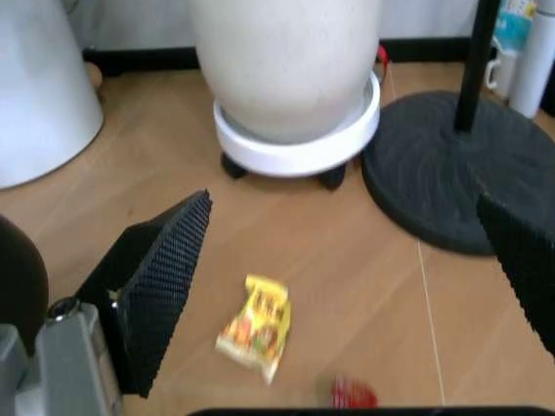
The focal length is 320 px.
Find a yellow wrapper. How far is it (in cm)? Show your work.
Position in the image: (257, 326)
Endpoints: (235, 314), (286, 339)
Size in pixels = sqrt((286 - 235)**2 + (339 - 314)**2) = 57 px
Actual size ~ 8.8 cm
Distance from the camera = focal length * actual size / size in pixels = 320 * 8.8 / 57 = 49.4 cm
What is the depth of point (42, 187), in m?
0.789
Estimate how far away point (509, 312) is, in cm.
50.2
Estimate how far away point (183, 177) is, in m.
0.771
